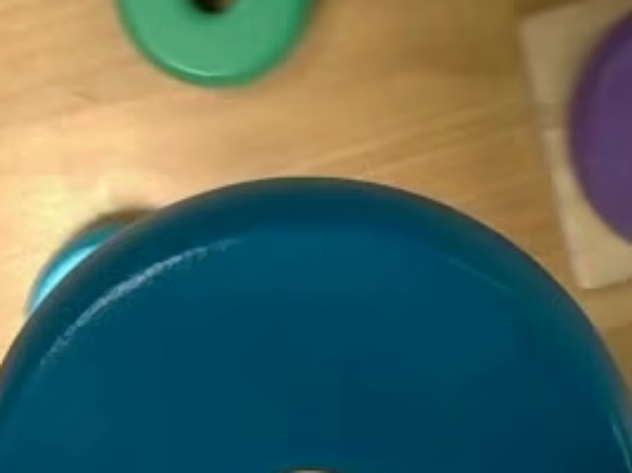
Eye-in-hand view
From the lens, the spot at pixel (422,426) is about 3.3 in away.
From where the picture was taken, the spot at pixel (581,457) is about 3.3 in away.
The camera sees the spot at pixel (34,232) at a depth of 11.7 in.
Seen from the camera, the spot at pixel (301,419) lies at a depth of 3.3 in.
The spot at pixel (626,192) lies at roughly 10.0 in from the camera.
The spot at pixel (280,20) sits 10.3 in from the camera.
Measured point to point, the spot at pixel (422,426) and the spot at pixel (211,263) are 0.9 in apart.
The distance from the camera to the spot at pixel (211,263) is 3.2 in.
